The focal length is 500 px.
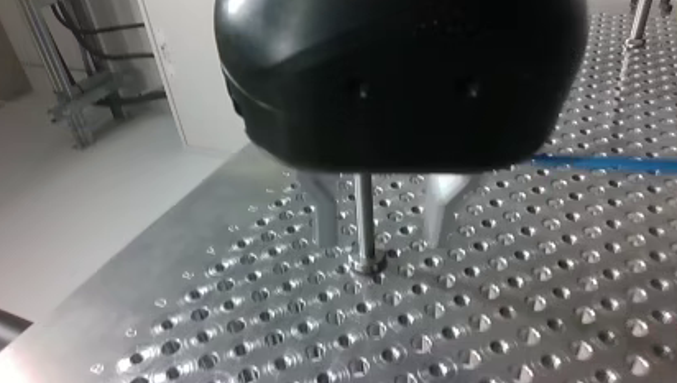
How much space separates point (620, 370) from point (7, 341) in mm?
296

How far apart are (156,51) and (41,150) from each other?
71.0 centimetres

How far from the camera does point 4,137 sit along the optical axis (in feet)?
6.706

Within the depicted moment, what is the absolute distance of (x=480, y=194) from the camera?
29.4 cm

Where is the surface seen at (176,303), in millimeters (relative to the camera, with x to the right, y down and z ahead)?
(-78, 54, 241)

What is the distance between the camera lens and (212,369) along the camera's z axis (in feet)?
0.681

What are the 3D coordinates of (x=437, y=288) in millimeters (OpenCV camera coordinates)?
(47, 46, 235)

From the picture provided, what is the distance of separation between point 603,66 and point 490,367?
338 mm

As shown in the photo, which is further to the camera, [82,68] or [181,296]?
[82,68]

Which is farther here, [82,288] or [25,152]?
[25,152]

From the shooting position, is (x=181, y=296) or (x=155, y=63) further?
(x=155, y=63)

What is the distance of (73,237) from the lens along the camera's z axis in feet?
4.794

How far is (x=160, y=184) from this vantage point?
64.82 inches

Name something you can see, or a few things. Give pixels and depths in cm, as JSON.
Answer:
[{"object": "thin post", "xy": [365, 221], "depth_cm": 23.5}]

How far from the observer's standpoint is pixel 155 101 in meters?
2.089

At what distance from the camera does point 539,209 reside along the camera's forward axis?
0.913ft

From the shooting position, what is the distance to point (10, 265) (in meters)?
1.377

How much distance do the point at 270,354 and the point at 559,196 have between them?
18.5 centimetres
